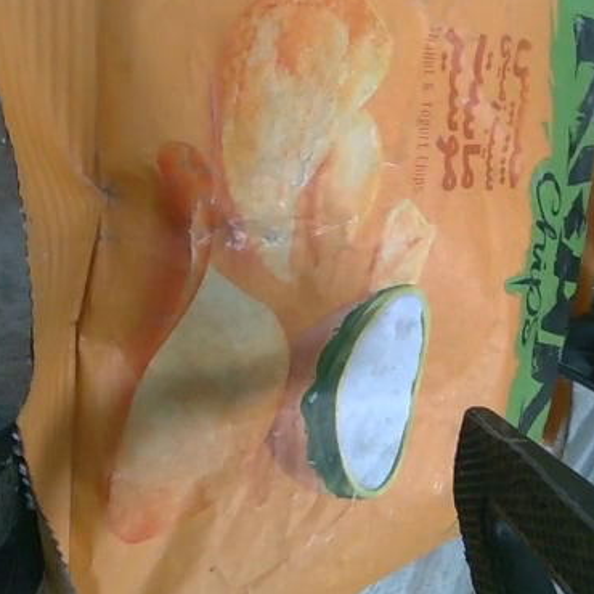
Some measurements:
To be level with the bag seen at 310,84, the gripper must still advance 2.0 centimetres.
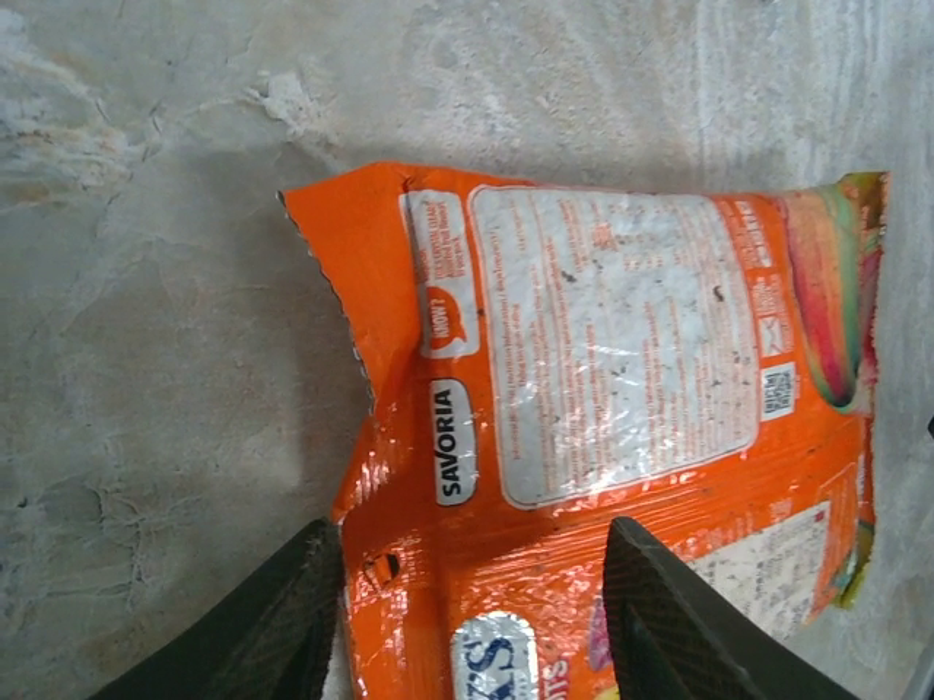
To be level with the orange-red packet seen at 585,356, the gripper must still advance 1.8 centimetres.
